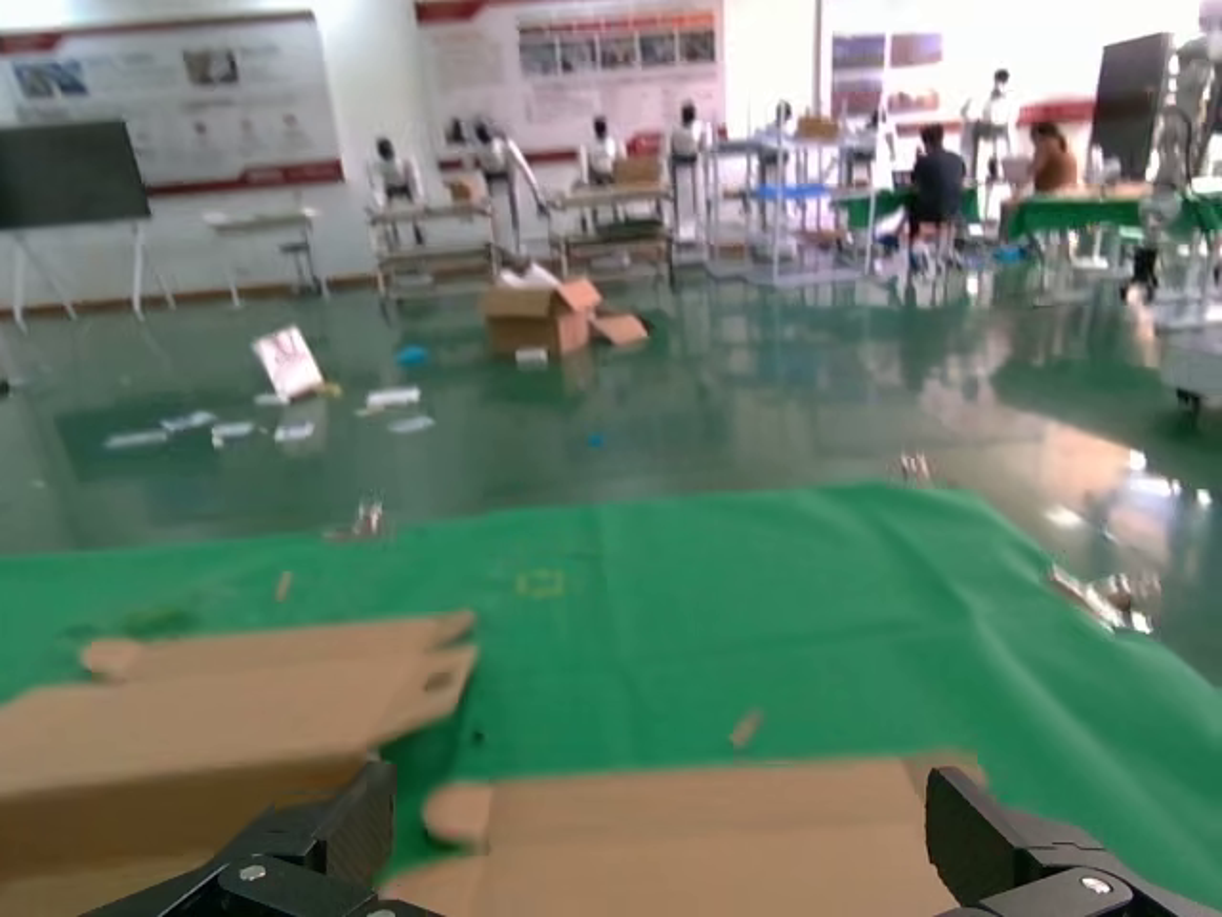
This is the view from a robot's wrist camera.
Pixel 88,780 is 1.8 in above the table.
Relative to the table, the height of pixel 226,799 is 1.2 in.
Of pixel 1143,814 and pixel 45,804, pixel 45,804 is higher.
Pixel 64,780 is 1.7 in above the table.
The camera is 12.9 in above the table.
